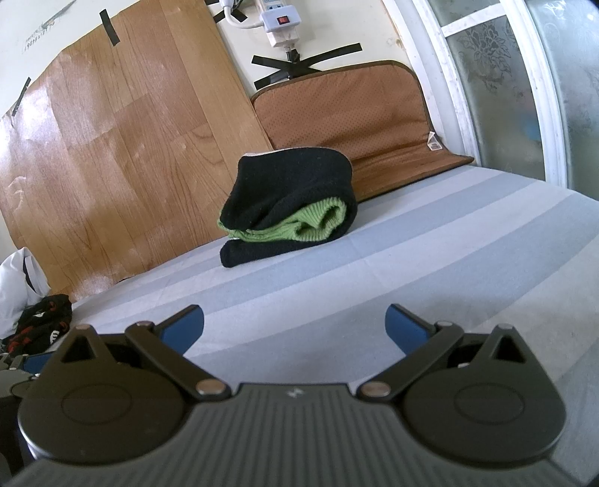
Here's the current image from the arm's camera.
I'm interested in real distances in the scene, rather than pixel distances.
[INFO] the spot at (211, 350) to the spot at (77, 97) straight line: 63.4 centimetres.
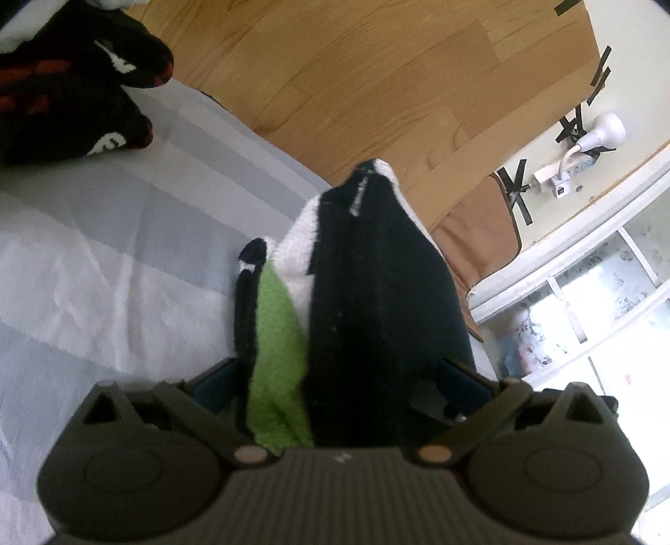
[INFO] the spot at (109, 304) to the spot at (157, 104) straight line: 21.3 centimetres.
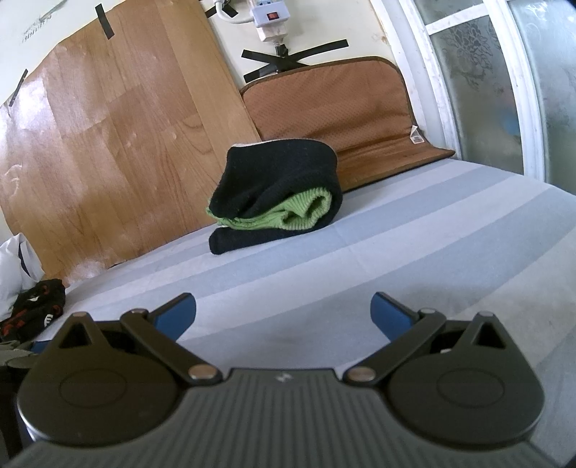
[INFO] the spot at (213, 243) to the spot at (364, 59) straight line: 49.2 centimetres.
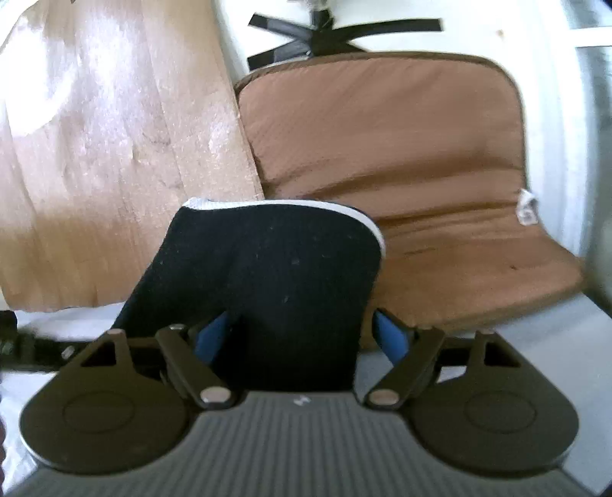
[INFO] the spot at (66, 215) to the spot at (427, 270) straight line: 51.8 centimetres.
